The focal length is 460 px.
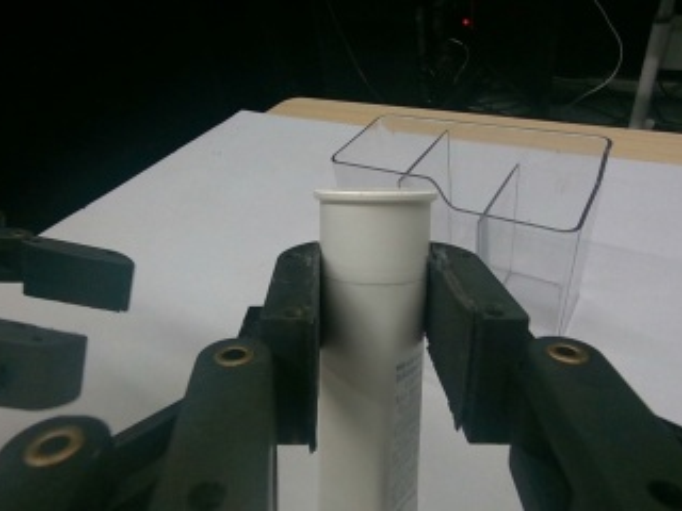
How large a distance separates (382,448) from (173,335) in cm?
25.6

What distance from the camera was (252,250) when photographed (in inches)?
14.69

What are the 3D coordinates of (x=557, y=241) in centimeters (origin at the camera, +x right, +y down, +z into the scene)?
(9.3, -0.6, 20.0)

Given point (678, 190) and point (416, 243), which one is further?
point (678, 190)

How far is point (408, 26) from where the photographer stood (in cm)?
148.7

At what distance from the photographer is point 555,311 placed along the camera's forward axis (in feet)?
0.744

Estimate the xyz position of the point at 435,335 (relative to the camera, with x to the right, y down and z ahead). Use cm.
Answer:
(1.8, 1.6, 9.0)

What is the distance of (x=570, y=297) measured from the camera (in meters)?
0.232

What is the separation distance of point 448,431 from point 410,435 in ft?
0.479

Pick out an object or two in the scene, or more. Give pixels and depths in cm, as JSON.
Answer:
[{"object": "white tube", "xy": [374, 320], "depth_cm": 9.0}]

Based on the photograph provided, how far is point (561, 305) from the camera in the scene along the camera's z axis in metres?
0.223

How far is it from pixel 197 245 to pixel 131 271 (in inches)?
8.49

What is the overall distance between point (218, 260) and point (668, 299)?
30.5 centimetres

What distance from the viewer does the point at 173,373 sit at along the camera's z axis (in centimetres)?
28.8

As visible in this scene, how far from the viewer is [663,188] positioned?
0.343 metres

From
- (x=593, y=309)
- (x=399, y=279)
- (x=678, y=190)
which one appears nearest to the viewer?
(x=399, y=279)

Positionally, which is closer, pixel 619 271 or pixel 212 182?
pixel 619 271

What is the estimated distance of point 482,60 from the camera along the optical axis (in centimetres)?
159.2
